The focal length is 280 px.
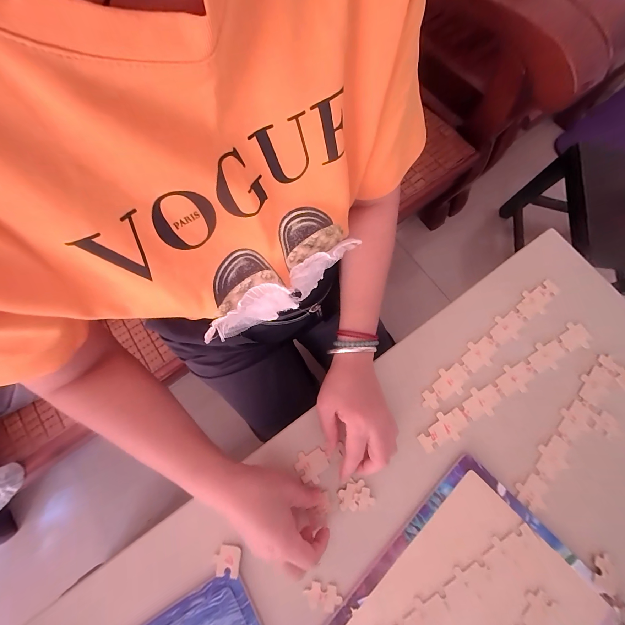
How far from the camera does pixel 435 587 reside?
302 mm

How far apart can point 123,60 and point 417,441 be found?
0.405m

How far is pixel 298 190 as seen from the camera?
227 mm

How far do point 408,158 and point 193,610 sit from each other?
1.751 feet

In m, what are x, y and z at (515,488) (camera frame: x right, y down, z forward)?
(0.240, 0.209, 0.327)

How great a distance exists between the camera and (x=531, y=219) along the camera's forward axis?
34.12 inches

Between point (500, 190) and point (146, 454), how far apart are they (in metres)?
1.564

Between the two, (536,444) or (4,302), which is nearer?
(4,302)

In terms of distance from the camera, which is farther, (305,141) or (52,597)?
(52,597)

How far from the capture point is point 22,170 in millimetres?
121

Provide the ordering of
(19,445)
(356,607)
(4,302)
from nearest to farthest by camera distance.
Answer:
(4,302) → (356,607) → (19,445)

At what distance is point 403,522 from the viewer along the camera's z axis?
1.035 ft

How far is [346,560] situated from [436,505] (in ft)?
0.387

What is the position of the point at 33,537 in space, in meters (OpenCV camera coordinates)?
(-0.786, 0.634, 0.780)

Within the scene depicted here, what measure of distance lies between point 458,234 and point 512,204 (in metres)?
0.495

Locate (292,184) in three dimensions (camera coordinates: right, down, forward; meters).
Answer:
(-0.016, -0.102, 0.222)

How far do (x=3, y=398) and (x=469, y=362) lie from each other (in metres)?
0.764

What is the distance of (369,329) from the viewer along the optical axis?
1.084ft

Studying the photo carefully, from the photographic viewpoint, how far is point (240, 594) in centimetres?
29.9

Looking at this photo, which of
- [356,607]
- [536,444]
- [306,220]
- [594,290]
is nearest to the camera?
[306,220]

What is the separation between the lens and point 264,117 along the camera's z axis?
0.578ft

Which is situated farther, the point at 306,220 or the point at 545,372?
the point at 545,372

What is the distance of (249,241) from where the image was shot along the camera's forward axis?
22.6 centimetres
